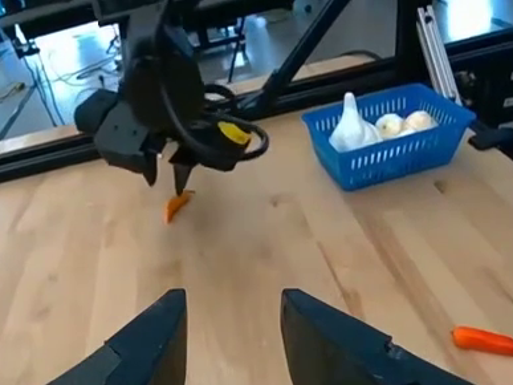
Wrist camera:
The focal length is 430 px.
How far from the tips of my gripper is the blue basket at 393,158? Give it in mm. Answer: 412 mm.
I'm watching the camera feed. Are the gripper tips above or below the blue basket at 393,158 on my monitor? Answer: Below.
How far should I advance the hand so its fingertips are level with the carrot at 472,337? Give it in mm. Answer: 166 mm.
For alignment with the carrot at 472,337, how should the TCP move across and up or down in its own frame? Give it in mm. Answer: Right 185 mm and down 113 mm.
